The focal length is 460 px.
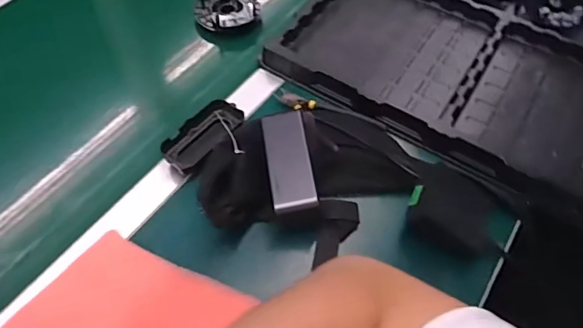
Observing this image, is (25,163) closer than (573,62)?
No

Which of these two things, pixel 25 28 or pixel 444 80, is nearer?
pixel 444 80

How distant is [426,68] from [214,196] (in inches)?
14.98

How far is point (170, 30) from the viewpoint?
1079 mm

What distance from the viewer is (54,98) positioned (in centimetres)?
101.9

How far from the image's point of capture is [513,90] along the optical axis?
0.650 m

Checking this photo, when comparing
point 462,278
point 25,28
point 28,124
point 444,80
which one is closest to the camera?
point 462,278

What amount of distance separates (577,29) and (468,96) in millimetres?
266

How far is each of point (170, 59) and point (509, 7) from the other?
0.740 meters

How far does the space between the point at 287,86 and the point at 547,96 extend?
1.194ft

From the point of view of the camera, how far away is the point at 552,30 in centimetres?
69.3

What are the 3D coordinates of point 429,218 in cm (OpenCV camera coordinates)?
(15.3, 6.1, 51.7)

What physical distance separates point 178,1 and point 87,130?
373 millimetres

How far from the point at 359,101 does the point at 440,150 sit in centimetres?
12.3

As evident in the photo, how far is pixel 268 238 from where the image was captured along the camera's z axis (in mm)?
529

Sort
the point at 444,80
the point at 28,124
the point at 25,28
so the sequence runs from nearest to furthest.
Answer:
the point at 444,80 < the point at 25,28 < the point at 28,124

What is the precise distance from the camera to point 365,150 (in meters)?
0.569

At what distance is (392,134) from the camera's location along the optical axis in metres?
0.602

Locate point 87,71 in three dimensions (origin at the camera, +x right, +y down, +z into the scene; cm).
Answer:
(-45.4, -20.6, 103.2)

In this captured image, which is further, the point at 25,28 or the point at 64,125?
the point at 64,125

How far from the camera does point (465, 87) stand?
24.35 inches

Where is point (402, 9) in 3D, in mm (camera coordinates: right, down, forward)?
(176, -245, 738)

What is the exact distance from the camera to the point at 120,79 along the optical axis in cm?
108.8
